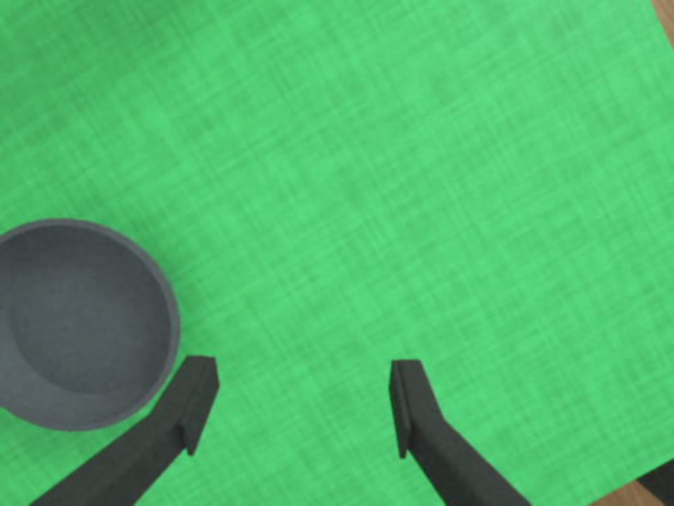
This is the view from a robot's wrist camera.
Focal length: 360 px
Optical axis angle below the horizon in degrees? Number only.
84

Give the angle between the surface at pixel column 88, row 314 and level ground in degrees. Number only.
0

